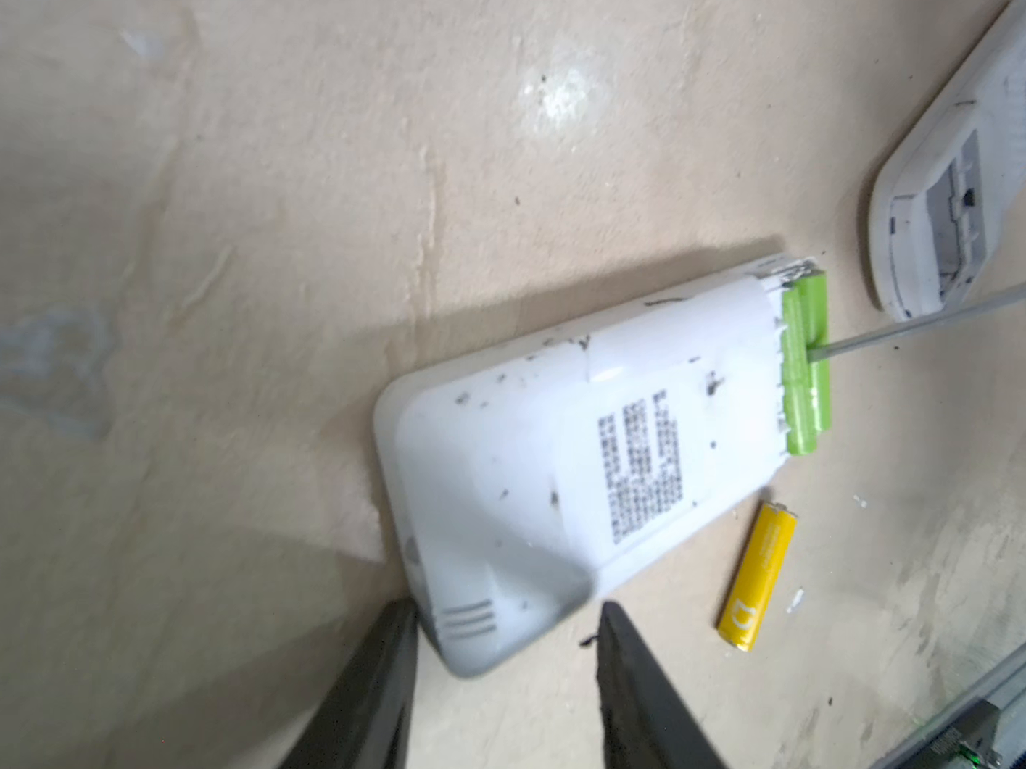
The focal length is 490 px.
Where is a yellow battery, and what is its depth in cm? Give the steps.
Position in the image: (757, 578)
Edge pixels: (731, 644), (780, 505)
Size in the image = √((780 - 731)² + (644 - 505)²) = 147 px
Physical size ≈ 4.4 cm
Depth = focal length × physical size / size in the image = 490 × 4.4 / 147 = 14.7 cm
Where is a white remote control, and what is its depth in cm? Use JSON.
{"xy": [550, 459], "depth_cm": 8.9}
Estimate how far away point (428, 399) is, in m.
0.081
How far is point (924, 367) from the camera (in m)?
0.212
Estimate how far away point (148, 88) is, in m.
0.065
